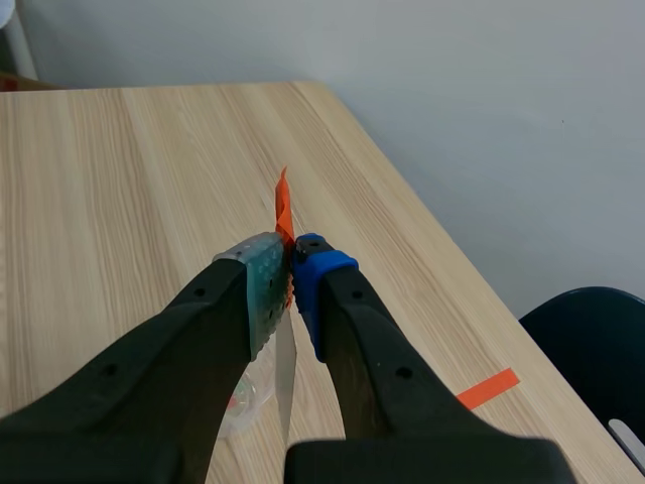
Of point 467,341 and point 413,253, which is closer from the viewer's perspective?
point 467,341

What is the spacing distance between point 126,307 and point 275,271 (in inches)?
14.52

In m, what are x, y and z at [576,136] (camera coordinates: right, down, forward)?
(0.522, -0.217, 0.820)

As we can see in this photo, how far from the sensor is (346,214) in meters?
0.593

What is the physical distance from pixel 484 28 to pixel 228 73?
514 mm

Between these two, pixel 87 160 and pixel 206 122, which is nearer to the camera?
pixel 87 160

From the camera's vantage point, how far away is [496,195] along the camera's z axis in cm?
95.7

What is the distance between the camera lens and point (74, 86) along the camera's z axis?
0.922 meters

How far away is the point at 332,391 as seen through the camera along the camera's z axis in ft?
1.364

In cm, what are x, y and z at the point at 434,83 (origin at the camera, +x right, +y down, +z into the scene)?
(21.4, -31.6, 79.1)

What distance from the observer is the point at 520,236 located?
103.8 centimetres

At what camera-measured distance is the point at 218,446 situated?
0.359 m

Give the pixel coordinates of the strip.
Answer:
(286,379)

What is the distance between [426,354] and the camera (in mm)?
471

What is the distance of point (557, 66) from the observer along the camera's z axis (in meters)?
0.731

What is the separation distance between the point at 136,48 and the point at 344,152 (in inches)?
20.63

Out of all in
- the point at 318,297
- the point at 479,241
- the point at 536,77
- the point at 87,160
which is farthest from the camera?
the point at 479,241

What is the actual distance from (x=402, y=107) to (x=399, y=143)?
0.290 ft
